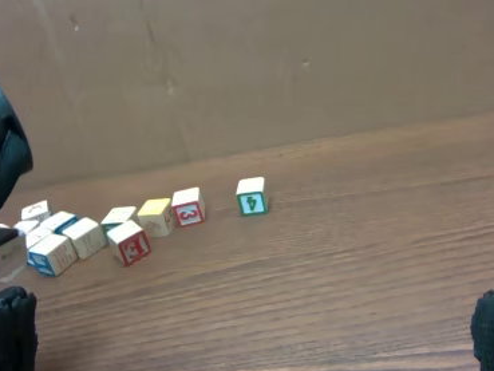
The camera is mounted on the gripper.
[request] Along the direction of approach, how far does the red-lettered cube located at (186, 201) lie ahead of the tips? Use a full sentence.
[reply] The red-lettered cube located at (186, 201) lies ahead of the gripper tips, along the gripper axis, by 13.4 inches.
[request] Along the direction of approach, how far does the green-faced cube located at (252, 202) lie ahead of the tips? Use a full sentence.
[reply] The green-faced cube located at (252, 202) lies ahead of the gripper tips, along the gripper axis, by 13.3 inches.
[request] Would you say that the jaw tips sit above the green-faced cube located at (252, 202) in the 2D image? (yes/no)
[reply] No.
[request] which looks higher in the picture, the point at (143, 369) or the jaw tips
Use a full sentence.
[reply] In the picture, the jaw tips appear higher than the point at (143, 369).
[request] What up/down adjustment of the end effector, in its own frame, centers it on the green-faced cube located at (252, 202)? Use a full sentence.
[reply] In the end effector's frame, the vertical correction needed to align with the green-faced cube located at (252, 202) is 7.0 inches down.
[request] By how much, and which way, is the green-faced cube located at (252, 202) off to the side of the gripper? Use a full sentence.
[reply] The left-right offset of the green-faced cube located at (252, 202) with respect to the end effector is 0.7 inches left.
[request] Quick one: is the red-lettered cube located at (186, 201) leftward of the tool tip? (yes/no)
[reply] Yes.
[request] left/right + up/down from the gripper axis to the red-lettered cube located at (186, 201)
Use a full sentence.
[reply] The sideways and vertical offset from the gripper's axis to the red-lettered cube located at (186, 201) is 3.5 inches left and 7.0 inches down.
